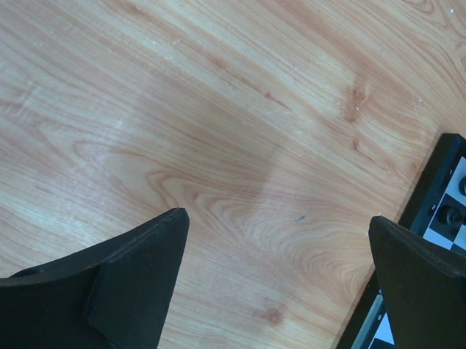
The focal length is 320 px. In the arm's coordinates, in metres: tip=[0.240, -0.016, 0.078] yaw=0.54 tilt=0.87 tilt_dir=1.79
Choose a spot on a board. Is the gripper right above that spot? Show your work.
Board: pixel (457, 161)
Where the gripper would land: (242, 200)
Error right in the picture ≈ 0.171 m
Error up in the picture ≈ 0.029 m
Picture right, in the arm's axes = (cos(yaw), sin(yaw)) = (cos(0.54), sin(0.54)) = (0.858, 0.514)
Picture up, in the arm's axes = (-sin(yaw), cos(yaw)) = (-0.514, 0.858)
Move = error right · picture right + error up · picture up = 0.171 · (0.858, 0.514) + 0.029 · (-0.514, 0.858) = (0.132, 0.113) m
Target = tip + move = (0.240, -0.016) + (0.132, 0.113) = (0.372, 0.097) m
Distance to move = √(0.132² + 0.113²) = 0.174 m
Lined up (within 0.02 m)? 0.174 ≥ 0.02, so no
